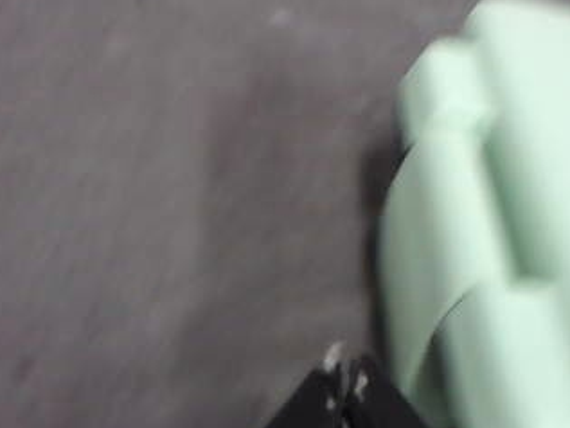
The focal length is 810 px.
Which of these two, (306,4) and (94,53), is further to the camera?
(306,4)

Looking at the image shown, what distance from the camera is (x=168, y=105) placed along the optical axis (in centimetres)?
38.7

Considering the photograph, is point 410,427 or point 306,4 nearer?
point 410,427

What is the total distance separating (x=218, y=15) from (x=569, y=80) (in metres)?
0.22

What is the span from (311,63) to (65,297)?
0.714ft

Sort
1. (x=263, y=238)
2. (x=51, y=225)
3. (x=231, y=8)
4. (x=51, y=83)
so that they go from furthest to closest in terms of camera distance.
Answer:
1. (x=231, y=8)
2. (x=51, y=83)
3. (x=263, y=238)
4. (x=51, y=225)

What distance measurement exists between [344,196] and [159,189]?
3.24 inches

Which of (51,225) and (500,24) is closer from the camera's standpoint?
(51,225)

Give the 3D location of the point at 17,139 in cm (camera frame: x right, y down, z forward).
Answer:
(-10.9, -3.1, 34.3)

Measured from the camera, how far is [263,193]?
35.5 centimetres

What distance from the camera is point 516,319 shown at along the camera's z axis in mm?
216

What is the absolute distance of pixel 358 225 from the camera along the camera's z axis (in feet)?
1.16

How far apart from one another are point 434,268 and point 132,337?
0.10m

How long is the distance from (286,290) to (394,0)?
0.30 meters

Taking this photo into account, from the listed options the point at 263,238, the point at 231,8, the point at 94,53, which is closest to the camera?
the point at 263,238

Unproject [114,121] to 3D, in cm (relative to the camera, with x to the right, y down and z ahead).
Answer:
(-7.5, -4.1, 36.7)

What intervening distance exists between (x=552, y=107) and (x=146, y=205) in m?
0.16

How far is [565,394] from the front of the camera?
0.20 metres

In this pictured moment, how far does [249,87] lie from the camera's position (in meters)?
0.42

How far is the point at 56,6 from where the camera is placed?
429 millimetres

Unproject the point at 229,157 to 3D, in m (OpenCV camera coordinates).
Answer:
(-0.025, -0.025, 0.368)

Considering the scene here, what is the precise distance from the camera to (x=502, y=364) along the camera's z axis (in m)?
0.20

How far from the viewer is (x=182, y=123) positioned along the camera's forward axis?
0.38m
